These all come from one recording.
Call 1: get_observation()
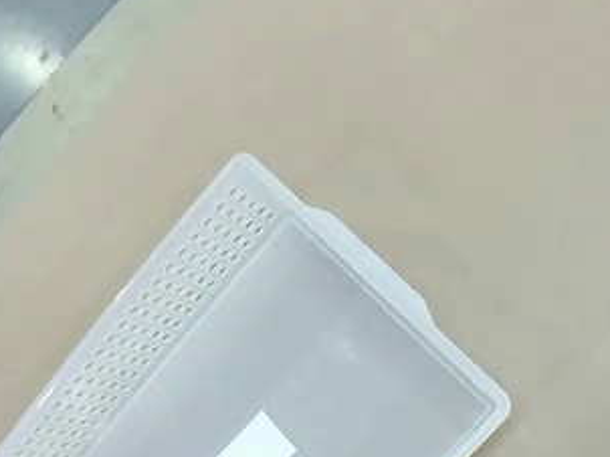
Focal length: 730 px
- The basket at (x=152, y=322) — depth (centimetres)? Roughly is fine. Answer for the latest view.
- Approximately 46 cm.
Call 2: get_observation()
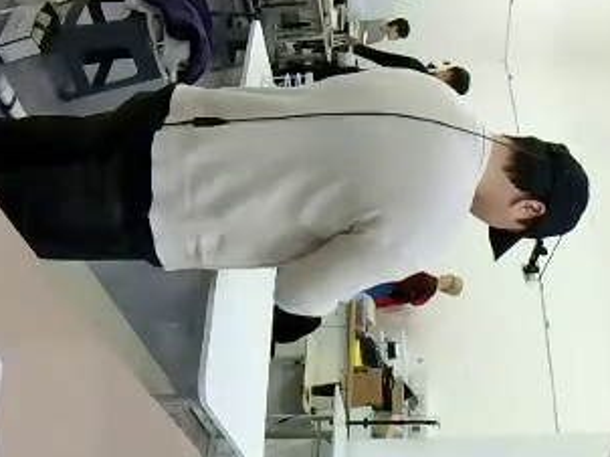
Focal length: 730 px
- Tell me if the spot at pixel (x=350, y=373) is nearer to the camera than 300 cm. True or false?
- False.
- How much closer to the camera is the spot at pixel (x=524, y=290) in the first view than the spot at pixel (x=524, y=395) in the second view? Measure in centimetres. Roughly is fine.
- 399 cm.
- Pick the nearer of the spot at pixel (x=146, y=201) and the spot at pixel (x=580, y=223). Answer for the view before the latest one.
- The spot at pixel (x=580, y=223).
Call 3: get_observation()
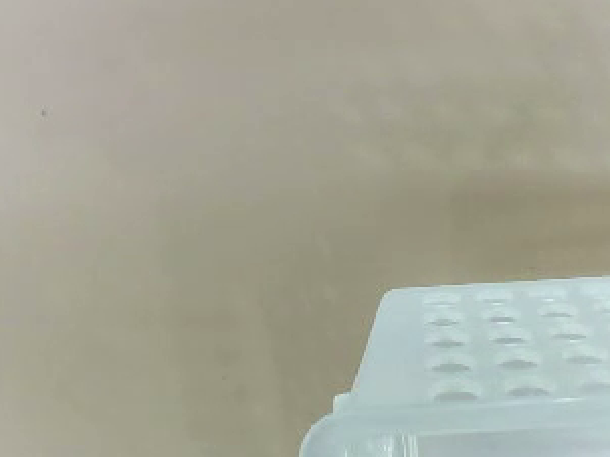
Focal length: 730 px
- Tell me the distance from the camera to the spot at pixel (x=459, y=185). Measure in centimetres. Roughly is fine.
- Approximately 18 cm.
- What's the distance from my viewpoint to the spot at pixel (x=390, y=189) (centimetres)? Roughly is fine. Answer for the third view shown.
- Approximately 18 cm.
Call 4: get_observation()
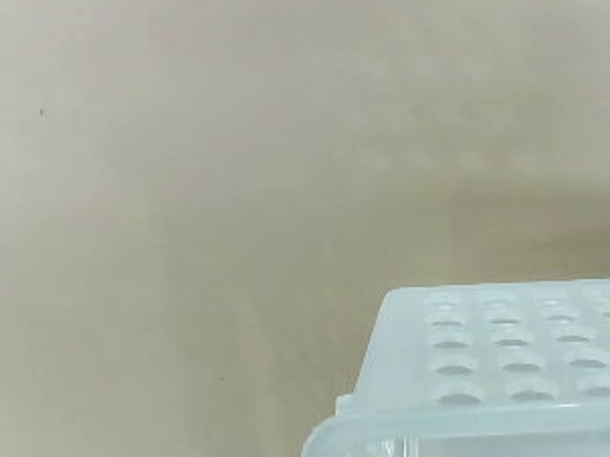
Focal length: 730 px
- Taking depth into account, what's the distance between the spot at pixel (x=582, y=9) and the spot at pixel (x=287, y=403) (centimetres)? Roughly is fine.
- Approximately 13 cm.
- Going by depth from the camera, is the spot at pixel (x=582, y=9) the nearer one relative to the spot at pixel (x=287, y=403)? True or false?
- True.
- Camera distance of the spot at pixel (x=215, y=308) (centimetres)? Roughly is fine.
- Approximately 20 cm.
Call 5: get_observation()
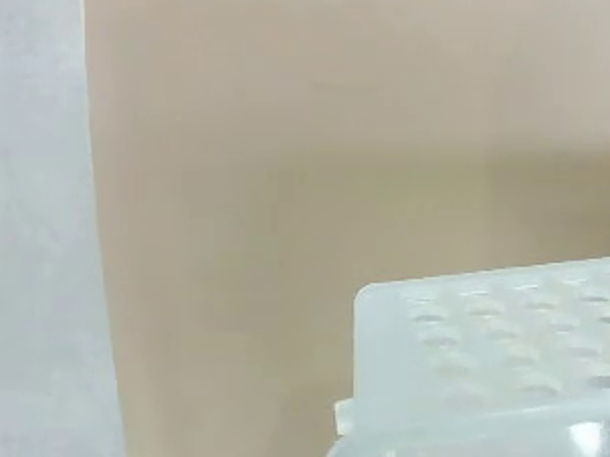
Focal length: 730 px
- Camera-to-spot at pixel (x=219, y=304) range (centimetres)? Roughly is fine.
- Approximately 24 cm.
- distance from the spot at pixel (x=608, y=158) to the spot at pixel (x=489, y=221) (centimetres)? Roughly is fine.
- Approximately 4 cm.
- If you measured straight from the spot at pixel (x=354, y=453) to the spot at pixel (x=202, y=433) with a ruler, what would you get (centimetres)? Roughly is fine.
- Approximately 16 cm.
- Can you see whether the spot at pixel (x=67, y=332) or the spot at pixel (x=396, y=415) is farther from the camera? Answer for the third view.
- The spot at pixel (x=67, y=332).
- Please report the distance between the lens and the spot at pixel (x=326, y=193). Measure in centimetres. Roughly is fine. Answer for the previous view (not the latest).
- Approximately 18 cm.
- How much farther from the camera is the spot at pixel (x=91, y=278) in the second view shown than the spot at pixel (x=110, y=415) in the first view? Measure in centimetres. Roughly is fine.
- 221 cm.
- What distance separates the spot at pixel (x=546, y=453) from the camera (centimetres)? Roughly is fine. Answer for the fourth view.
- Approximately 19 cm.
